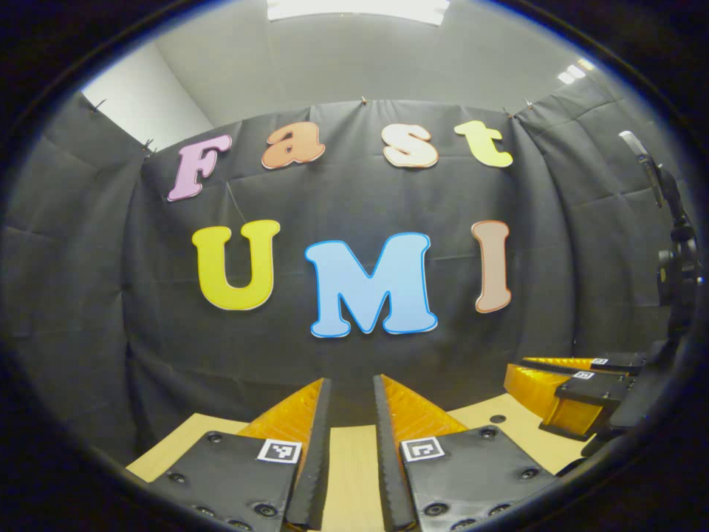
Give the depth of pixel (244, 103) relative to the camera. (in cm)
~99.9cm
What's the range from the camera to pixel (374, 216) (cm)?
~64.3cm
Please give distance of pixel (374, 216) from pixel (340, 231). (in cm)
~10.6cm
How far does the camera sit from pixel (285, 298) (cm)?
~64.0cm
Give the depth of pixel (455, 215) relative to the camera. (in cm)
~64.2cm
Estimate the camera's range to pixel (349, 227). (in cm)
~63.6cm
